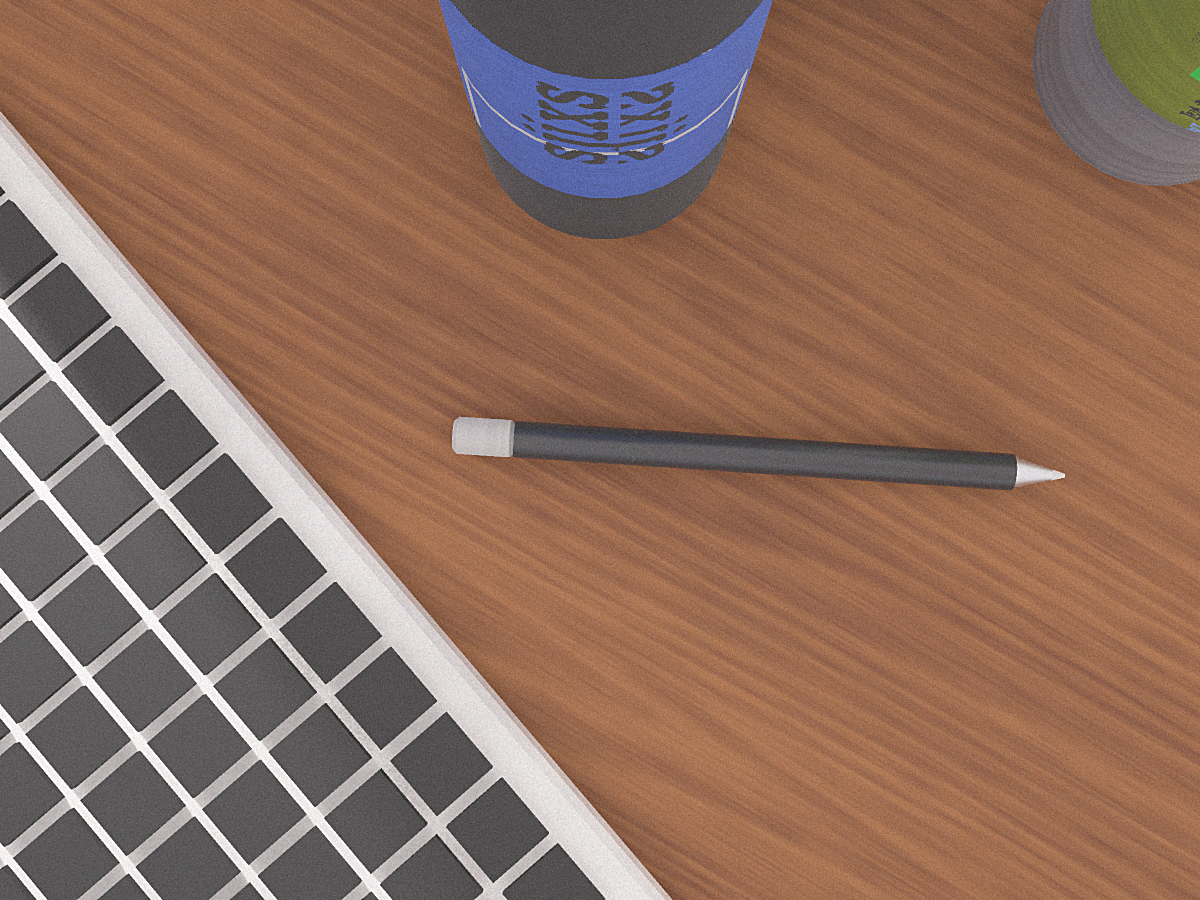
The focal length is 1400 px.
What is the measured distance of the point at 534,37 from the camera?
0.206 meters

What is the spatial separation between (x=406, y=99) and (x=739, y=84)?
10.4cm

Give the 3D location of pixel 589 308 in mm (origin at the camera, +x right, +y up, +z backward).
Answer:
(-2, 34, -333)

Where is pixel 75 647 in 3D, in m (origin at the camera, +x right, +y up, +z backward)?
(-0.116, -0.044, -0.310)

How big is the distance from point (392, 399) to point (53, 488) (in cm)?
7.8

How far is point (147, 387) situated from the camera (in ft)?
1.030

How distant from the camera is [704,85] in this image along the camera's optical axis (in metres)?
0.237

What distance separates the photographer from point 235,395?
31.9cm

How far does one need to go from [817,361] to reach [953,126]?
6.6cm

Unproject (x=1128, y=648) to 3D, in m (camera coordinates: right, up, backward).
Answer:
(0.123, -0.046, -0.327)

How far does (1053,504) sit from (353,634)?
0.540 ft

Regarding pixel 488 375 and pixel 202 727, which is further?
pixel 488 375

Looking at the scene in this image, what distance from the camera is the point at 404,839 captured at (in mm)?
307

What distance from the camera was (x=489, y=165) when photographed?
332mm

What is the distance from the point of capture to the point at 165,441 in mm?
313

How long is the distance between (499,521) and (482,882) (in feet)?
0.266

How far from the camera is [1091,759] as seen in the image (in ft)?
1.068

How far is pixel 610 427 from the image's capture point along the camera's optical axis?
325 millimetres

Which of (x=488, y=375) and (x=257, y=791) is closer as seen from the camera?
(x=257, y=791)

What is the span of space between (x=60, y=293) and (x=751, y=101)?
0.545 ft
